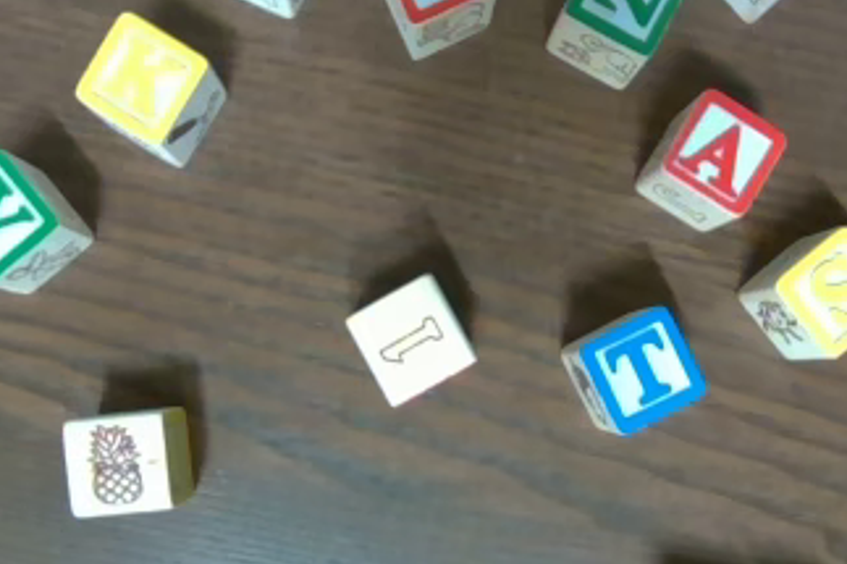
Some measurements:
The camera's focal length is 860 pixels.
If a scanner read this picture from top to bottom, which of the blue-lettered cube @ [633, 365] or the red-lettered cube @ [719, 150] would get scanned first?
a. the blue-lettered cube b. the red-lettered cube
b.
To move the yellow-faced cube @ [824, 295] onto the spot of the blue-lettered cube @ [633, 365] by the shortest path, which way does it go in the image, left or right?
a. right b. left
b.
Where would you grab the yellow-faced cube @ [824, 295], its left or right side, to pull it in toward the middle of the image?
a. left b. right
a.
To approach the blue-lettered cube @ [633, 365] from the side facing the pineapple-faced cube @ [124, 449], do I come in from the right or left, in the camera view?
a. left b. right
a.
If a spotlight sweeping sideways lit the pineapple-faced cube @ [124, 449] first and then the red-lettered cube @ [719, 150], which way was it moving, right or left?
a. left b. right
b.
